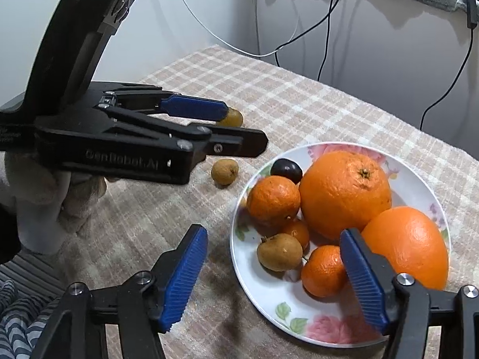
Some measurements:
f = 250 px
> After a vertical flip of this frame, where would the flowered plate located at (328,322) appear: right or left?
Right
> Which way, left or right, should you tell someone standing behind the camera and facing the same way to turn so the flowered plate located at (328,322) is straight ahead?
Right
